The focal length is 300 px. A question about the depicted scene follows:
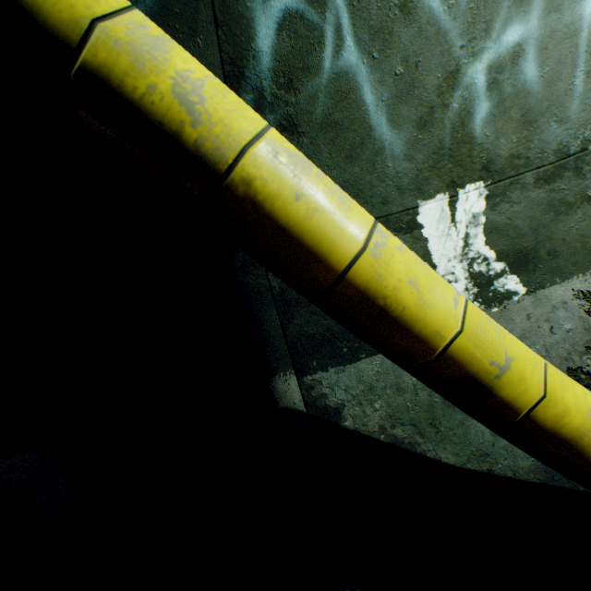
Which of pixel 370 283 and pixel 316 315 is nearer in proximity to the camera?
pixel 370 283

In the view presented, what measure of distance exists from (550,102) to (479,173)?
2.27ft

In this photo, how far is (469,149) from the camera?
2318 mm

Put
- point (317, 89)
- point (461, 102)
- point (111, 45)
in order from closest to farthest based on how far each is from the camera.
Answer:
point (111, 45)
point (317, 89)
point (461, 102)

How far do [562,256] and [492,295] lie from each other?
2.06 ft

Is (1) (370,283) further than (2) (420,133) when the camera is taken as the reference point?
No

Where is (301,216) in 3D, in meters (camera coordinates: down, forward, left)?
(-0.25, 0.94, -0.02)

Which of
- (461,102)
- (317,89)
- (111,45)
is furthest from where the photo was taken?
(461,102)

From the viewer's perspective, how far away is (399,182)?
2.29 meters

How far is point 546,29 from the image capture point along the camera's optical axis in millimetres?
2070

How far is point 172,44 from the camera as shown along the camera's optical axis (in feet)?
2.88

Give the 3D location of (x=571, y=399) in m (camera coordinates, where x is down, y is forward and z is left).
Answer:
(0.44, 1.24, -1.16)

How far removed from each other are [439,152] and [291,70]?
1.26m

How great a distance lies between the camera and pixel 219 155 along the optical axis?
88 centimetres

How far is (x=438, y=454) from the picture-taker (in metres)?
2.07

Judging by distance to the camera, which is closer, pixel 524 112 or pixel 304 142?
pixel 304 142

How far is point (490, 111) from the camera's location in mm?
2254

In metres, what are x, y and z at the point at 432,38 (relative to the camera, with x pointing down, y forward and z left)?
(-1.76, 2.02, -0.94)

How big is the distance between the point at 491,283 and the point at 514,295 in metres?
0.19

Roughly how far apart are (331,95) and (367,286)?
1.68 m

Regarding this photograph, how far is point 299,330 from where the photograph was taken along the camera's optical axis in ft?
6.84

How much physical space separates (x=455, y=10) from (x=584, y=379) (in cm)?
274

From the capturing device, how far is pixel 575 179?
91.4 inches
